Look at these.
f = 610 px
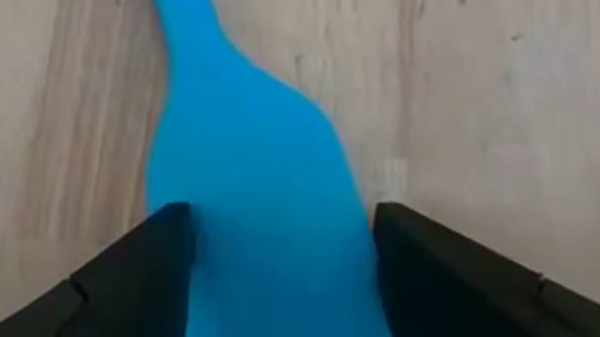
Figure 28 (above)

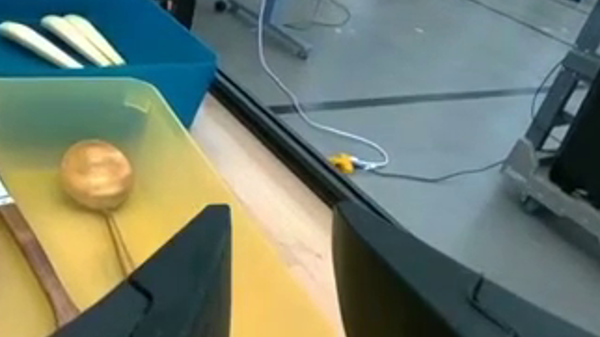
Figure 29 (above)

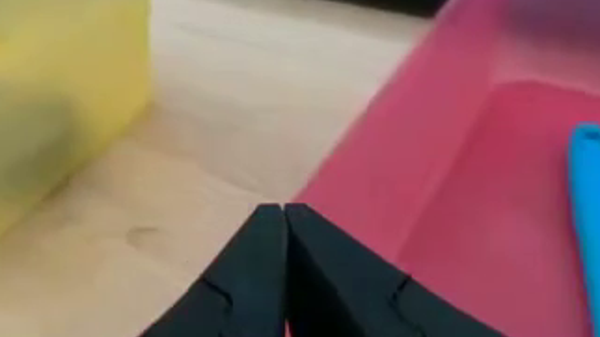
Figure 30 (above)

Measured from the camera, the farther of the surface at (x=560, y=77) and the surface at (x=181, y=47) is the surface at (x=181, y=47).
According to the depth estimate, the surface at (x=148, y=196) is 25.3cm from the camera.
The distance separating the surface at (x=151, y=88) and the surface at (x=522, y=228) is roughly 18.8cm.
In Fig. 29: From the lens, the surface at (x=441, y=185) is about 245.8cm away.
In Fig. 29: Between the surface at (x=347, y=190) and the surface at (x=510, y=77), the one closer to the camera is the surface at (x=347, y=190).
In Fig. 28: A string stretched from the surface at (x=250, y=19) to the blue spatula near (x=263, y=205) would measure 3.4cm.
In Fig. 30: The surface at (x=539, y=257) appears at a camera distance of 21.7cm.
